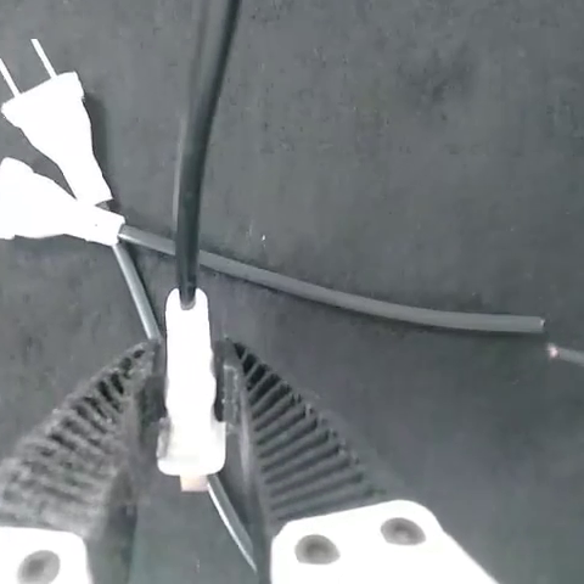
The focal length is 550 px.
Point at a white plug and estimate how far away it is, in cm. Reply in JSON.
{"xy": [50, 114], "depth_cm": 17.8}
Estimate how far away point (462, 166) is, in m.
0.174
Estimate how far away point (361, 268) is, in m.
0.173
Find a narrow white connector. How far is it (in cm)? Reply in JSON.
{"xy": [191, 447], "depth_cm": 12.2}
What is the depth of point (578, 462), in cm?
16.6
